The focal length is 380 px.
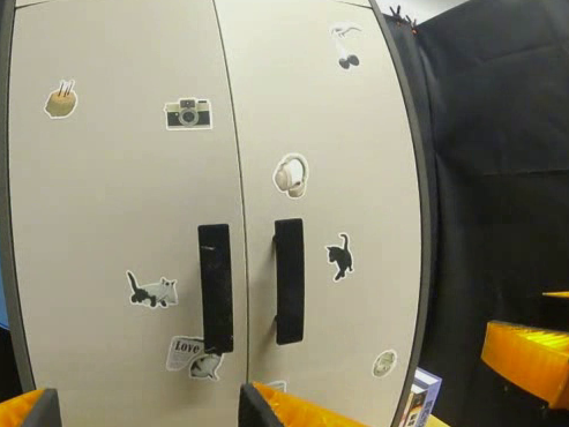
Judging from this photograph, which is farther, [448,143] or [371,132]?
[448,143]

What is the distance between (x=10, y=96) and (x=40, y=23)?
0.393 feet

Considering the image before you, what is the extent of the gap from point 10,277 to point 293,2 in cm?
53.3

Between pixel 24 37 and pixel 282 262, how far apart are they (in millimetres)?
434

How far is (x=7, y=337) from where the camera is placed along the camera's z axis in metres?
0.63

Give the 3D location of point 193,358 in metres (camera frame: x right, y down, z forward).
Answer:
(-0.093, 0.189, 0.384)

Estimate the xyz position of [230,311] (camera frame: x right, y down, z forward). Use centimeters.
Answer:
(-5.5, 12.2, 39.3)

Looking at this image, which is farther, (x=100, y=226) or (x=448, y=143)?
(x=448, y=143)

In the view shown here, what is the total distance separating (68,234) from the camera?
0.33 m

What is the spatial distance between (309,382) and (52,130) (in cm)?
46.8

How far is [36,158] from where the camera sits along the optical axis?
1.057 ft

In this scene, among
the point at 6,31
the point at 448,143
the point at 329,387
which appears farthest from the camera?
the point at 448,143

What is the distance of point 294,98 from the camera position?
0.43m

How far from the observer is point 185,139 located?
1.254ft

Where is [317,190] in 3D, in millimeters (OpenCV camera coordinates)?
(40, -29, 435)

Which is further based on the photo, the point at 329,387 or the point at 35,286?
the point at 329,387

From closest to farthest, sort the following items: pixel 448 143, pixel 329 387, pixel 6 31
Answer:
pixel 6 31, pixel 329 387, pixel 448 143

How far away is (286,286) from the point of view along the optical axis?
40.5 cm

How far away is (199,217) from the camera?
0.39m

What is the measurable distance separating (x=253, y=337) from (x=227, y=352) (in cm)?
3.5

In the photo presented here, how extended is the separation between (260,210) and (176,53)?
22.8 cm

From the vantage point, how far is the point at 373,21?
472 millimetres

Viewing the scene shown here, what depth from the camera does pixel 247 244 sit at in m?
0.40
